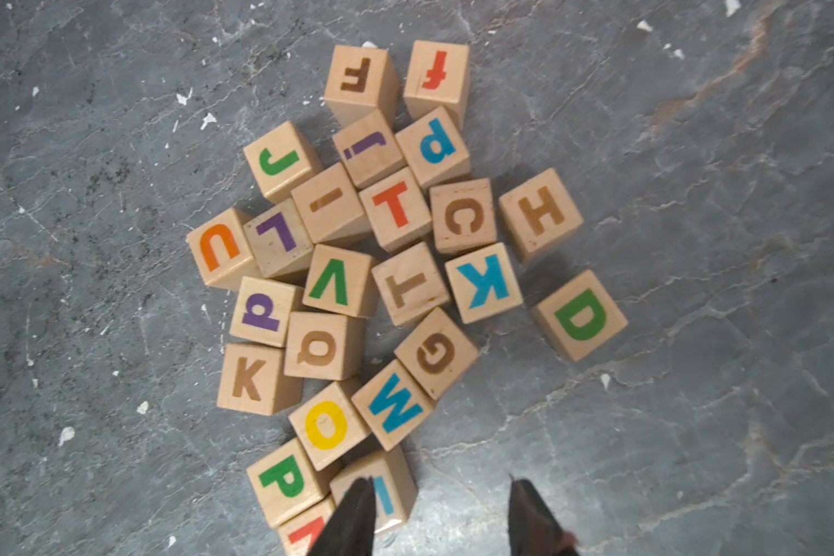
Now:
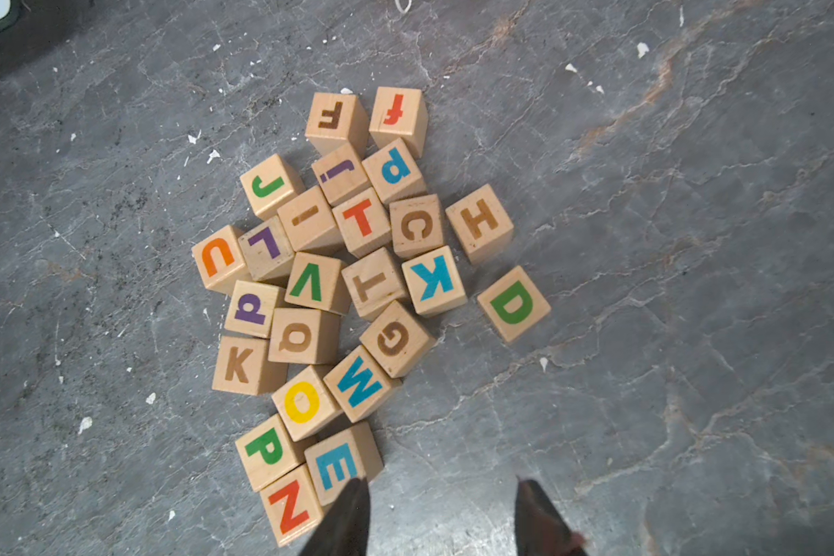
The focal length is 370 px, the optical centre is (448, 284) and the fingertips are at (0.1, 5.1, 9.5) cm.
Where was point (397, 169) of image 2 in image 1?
[440, 145]
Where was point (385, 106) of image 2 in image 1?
[423, 66]
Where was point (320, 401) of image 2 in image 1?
[348, 424]
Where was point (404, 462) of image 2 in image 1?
[441, 489]
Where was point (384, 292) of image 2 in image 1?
[424, 297]
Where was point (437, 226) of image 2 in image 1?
[490, 218]
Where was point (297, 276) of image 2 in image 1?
[317, 274]
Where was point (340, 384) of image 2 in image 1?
[371, 406]
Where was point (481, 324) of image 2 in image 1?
[532, 333]
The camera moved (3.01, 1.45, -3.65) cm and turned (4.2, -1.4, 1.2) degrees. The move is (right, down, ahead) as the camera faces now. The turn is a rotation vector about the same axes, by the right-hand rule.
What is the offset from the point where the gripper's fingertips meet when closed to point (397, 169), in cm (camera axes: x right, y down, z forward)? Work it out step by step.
In image 1: (440, 145)
Lens distortion: small
With the camera's turn undone = (440, 145) rotated by (-4.2, 1.4, -1.2) degrees = (447, 175)
Parallax in x = 447 - 397 = 50 px
Pixels from centre = 447 - 448 = -1 px
Depth = (focal length × move right - pixels from centre × move ahead) / parallax = (370 × 3.01 - (-1) × (-3.65)) / 50 = (1113.7 - 3.65) / 50 = 1110.05 / 50 = 22.2 cm
Right of the camera ≈ -3.1 cm
Down from the camera ≈ -6.4 cm
Offset = (right, down, depth) - fingertips = (-3.1, -6.4, 22.2) - (0.1, 5.1, 9.5) = (-3.2, -11.5, 12.7) cm
Between the fingers? no
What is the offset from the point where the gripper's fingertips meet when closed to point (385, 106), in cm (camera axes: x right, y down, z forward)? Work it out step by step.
In image 1: (423, 66)
Lens distortion: small
With the camera's turn undone = (423, 66) rotated by (-4.2, 1.4, -1.2) degrees = (429, 102)
Parallax in x = 429 - 385 = 44 px
Pixels from centre = 429 - 448 = -19 px
Depth = (focal length × move right - pixels from centre × move ahead) / parallax = (370 × 3.01 - (-19) × (-3.65)) / 44 = (1113.7 - 69.35) / 44 = 1044.35 / 44 = 23.7 cm
Right of the camera ≈ -4.0 cm
Down from the camera ≈ -10.5 cm
Offset = (right, down, depth) - fingertips = (-4.0, -10.5, 23.7) - (0.1, 5.1, 9.5) = (-4.1, -15.6, 14.2) cm
Between the fingers? no
